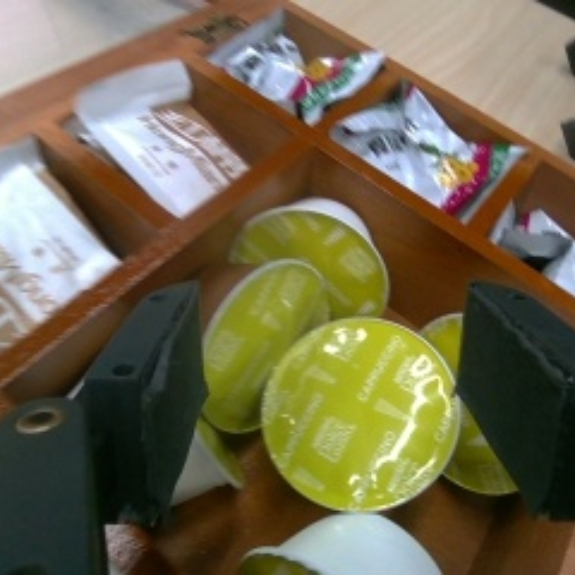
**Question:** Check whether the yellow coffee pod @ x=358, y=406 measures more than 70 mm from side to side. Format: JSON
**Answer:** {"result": false}

